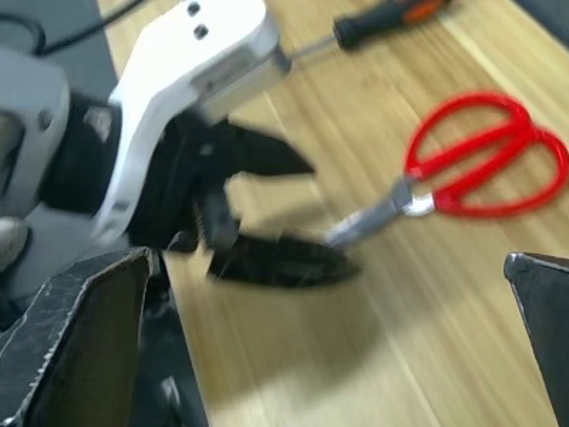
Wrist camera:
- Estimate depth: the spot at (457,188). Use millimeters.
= 306
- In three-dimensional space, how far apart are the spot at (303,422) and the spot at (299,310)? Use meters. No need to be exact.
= 0.05
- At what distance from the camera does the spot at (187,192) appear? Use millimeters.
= 236
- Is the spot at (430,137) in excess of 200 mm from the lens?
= yes
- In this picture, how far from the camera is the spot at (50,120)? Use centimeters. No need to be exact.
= 20
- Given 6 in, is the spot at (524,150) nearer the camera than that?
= no
